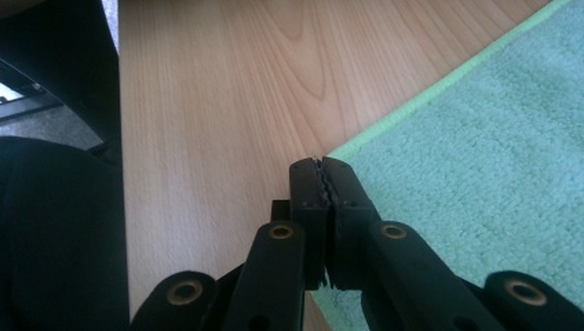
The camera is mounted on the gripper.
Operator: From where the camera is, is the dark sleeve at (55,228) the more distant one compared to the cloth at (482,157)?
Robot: Yes
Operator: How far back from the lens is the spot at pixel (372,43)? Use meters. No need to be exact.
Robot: 0.15
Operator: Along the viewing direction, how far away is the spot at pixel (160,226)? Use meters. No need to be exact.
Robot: 0.13
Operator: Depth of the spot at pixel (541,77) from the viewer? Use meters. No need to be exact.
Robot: 0.13
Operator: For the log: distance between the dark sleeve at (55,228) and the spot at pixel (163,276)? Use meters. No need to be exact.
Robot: 0.07
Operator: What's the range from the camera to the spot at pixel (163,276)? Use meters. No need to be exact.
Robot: 0.12
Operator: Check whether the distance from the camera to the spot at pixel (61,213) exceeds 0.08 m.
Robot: Yes
